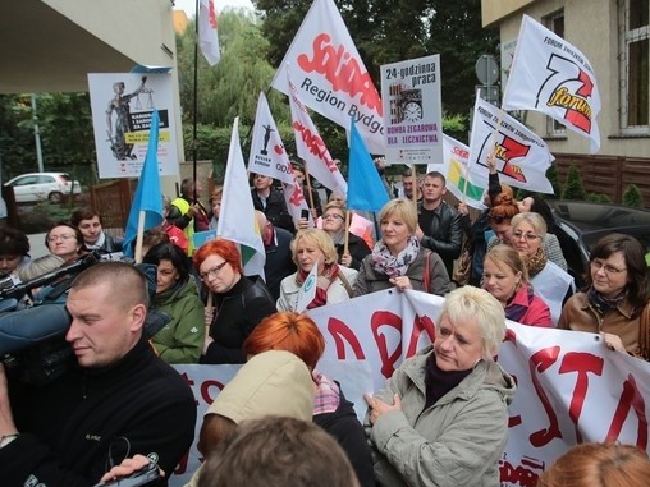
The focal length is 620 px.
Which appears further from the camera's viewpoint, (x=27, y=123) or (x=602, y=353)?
(x=27, y=123)

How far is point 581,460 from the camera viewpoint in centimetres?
140

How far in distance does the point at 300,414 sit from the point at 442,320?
31.4 inches

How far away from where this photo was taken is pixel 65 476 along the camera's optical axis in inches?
71.3

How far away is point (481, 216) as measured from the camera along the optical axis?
18.0 feet

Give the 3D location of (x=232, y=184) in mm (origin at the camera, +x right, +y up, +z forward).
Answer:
(-619, 399, 4279)

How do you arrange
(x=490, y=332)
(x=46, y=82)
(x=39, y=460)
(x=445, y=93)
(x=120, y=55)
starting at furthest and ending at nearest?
(x=445, y=93) > (x=46, y=82) > (x=120, y=55) > (x=490, y=332) > (x=39, y=460)

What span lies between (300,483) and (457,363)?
1.31 meters

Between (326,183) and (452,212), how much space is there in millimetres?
1263

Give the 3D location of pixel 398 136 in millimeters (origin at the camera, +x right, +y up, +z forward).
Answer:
(707, 1024, 5836)

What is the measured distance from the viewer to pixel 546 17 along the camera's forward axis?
555 inches

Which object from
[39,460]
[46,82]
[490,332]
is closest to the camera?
[39,460]

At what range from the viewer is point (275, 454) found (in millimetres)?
1214

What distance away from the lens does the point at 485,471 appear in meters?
2.20

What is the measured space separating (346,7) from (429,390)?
27.4 metres

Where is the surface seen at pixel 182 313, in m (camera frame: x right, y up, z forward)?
(-0.84, -0.42, 3.81)

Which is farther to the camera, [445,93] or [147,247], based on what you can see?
[445,93]

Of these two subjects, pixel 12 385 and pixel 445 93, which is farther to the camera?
pixel 445 93

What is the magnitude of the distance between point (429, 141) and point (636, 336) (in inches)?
121

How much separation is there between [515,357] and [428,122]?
10.00 ft

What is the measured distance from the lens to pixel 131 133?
539 centimetres

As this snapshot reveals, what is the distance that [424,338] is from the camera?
3.56m

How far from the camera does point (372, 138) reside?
236 inches
